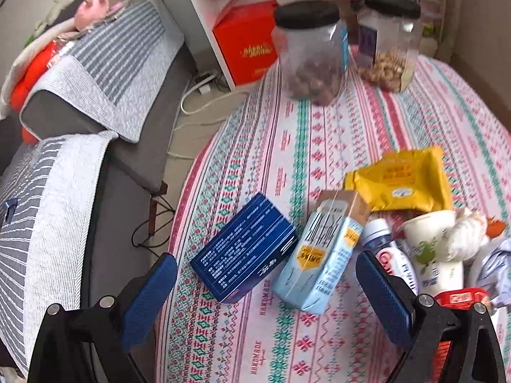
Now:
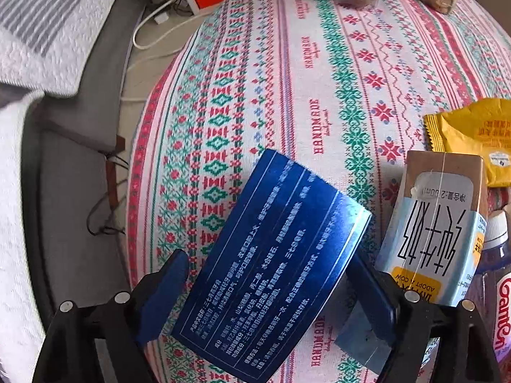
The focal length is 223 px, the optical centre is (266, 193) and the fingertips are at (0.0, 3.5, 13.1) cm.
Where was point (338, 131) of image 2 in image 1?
[289, 184]
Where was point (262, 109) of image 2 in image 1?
[253, 173]
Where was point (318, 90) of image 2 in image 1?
[284, 162]
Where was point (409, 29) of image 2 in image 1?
[355, 116]
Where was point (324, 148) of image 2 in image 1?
[280, 193]
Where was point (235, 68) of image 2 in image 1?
[245, 149]
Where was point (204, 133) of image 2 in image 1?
[224, 183]
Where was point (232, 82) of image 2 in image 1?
[241, 157]
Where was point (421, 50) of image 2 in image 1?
[359, 130]
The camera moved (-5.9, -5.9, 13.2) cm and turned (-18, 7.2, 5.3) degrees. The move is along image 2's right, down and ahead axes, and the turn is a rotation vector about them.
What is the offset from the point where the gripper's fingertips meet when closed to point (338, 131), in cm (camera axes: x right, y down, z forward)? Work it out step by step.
In image 1: (289, 184)
Lens distortion: small
Corrected for the turn = (289, 184) rotated by (18, -7.2, -5.3) degrees = (257, 110)
Parallax in x = 257 − 338 = -81 px
Pixels from centre = 257 − 266 = -9 px
Depth = (focal length × move right − pixels from centre × move ahead) / parallax = (223 × (-5.9) − (-9) × 13.2) / (-81) = (-1315.7 − (-118.8)) / (-81) = -1196.9 / (-81) = 14.8 cm
Right of the camera ≈ 5.1 cm
Down from the camera ≈ -4.4 cm
Offset = (right, down, depth) − fingertips = (5.1, -4.4, 14.8) − (0.0, 3.5, 13.1) = (5.1, -7.9, 1.7) cm
Between the fingers? no
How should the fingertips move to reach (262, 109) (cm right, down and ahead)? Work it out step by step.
In image 1: (253, 173)
Lens distortion: small
Corrected for the turn = (253, 173) rotated by (18, -7.2, -5.3) degrees = (217, 100)
Parallax in x = 217 − 262 = -45 px
Pixels from centre = 217 − 266 = -49 px
Depth = (focal length × move right − pixels from centre × move ahead) / parallax = (223 × (-5.9) − (-49) × 13.2) / (-45) = (-1315.7 − (-646.8)) / (-45) = -668.9 / (-45) = 14.9 cm
Right of the camera ≈ -0.3 cm
Down from the camera ≈ -5.9 cm
Offset = (right, down, depth) − fingertips = (-0.3, -5.9, 14.9) − (0.0, 3.5, 13.1) = (-0.3, -9.4, 1.8) cm
Between the fingers? no
